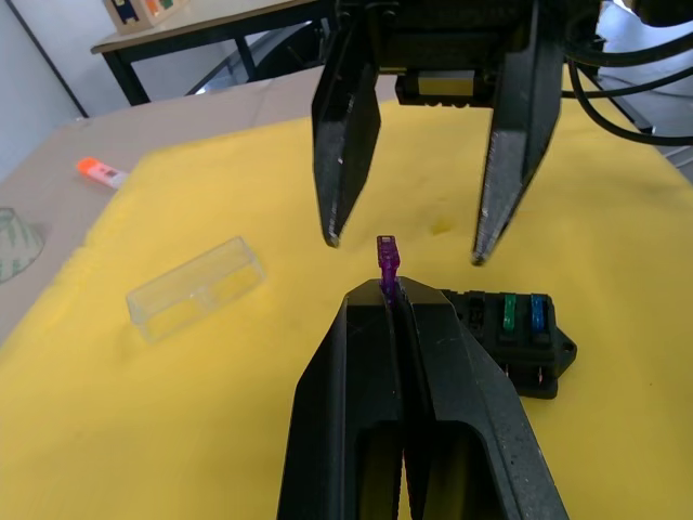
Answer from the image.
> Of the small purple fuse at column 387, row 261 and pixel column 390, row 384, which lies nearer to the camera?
Pixel column 390, row 384.
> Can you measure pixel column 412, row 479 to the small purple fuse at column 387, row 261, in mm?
48 mm.
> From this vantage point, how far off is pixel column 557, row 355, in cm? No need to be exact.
19 cm.
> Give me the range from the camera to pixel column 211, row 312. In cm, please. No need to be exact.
28 cm.
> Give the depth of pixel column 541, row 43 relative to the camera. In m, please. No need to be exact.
0.11 m.
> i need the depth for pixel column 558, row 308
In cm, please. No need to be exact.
23 cm.
